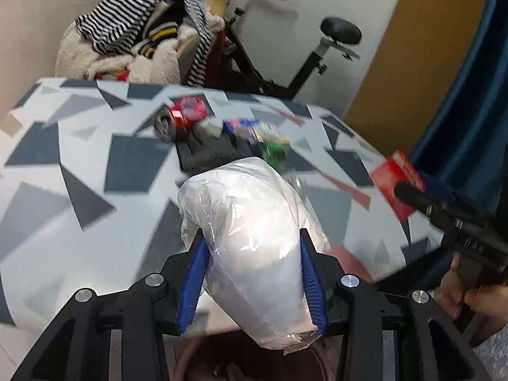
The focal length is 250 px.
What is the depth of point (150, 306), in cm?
6.2
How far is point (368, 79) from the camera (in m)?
0.737
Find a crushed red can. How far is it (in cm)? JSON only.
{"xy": [173, 121], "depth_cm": 38.6}
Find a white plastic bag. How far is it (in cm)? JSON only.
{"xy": [251, 215], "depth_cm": 11.1}
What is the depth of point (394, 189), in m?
0.191
